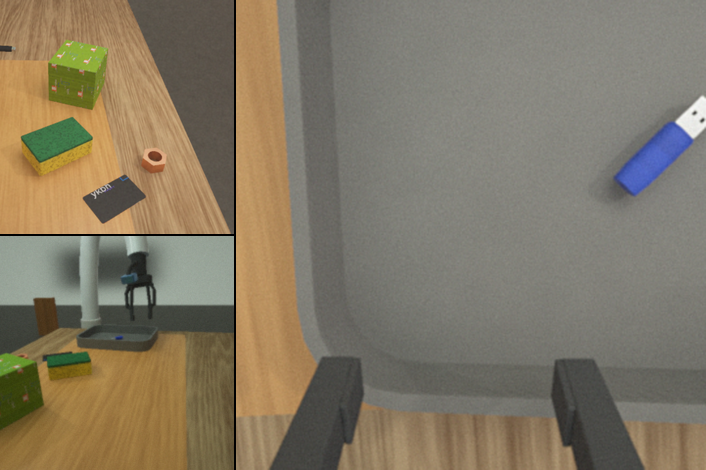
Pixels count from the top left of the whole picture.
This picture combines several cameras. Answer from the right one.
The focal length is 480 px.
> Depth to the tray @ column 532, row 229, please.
181 millimeters
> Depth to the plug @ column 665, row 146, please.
163 millimeters
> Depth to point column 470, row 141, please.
180 millimeters
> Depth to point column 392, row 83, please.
181 millimeters
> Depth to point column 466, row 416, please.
196 millimeters
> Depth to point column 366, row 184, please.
186 millimeters
